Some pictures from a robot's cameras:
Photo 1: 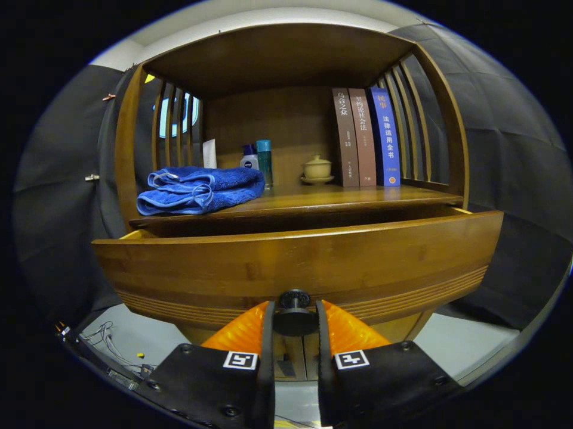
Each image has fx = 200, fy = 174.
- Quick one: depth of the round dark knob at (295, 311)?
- 5 inches
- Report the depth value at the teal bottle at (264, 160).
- 18 inches
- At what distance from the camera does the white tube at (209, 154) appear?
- 18 inches
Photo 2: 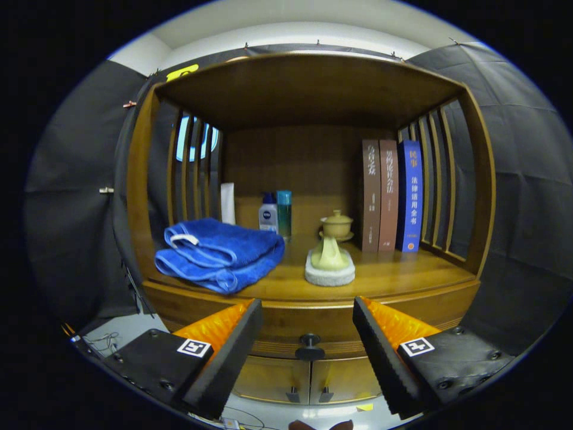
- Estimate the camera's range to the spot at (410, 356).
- 2 inches
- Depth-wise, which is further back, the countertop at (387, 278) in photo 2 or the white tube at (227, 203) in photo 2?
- The white tube
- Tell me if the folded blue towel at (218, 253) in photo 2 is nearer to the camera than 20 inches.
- Yes
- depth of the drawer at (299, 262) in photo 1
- 6 inches
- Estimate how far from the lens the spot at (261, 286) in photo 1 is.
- 6 inches
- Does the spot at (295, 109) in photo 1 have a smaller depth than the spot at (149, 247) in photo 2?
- No
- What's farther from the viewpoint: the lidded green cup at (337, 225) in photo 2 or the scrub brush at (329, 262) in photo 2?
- The lidded green cup
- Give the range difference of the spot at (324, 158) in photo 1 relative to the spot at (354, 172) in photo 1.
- 6 inches
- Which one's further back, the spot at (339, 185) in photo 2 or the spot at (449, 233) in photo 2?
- The spot at (339, 185) in photo 2
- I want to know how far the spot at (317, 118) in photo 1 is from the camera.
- 20 inches
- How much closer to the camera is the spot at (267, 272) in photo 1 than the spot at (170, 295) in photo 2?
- 3 inches
